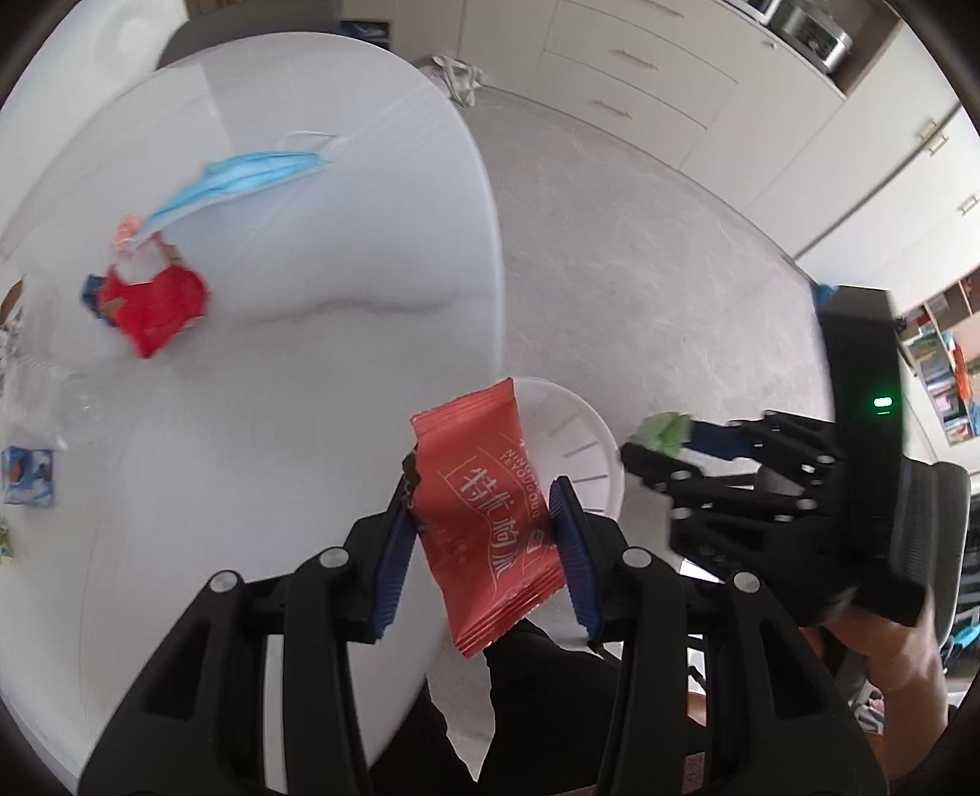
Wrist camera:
The red torn wrapper seen at (478, 501) is roughly 36 mm across.
The range from the camera to the red torn wrapper seen at (478, 501) is 100 mm.
From the viewpoint of this photo, the light blue face mask seen at (233, 178) is 195 mm away.
